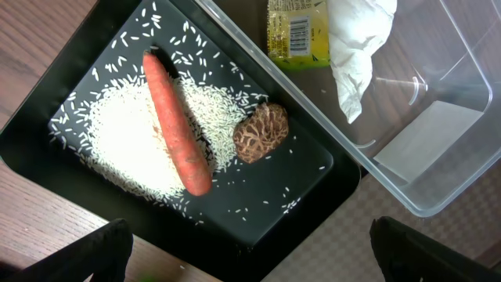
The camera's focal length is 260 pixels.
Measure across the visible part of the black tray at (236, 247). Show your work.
Actual span ≈ 27.5 cm
Edges: (60, 53), (305, 236)
Apparent span = √((305 - 60)² + (236 - 53)²) = 306 px
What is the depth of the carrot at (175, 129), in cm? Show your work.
Actual span ≈ 13.2 cm
Edges: (143, 56), (203, 194)
Apparent span = √((203 - 143)² + (194 - 56)²) = 150 px
Depth = focal length · actual span / apparent span = 260 · 13.2 / 150 = 22.9 cm
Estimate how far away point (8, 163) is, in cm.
18.9
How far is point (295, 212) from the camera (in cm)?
30.3
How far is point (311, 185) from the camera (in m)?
0.298
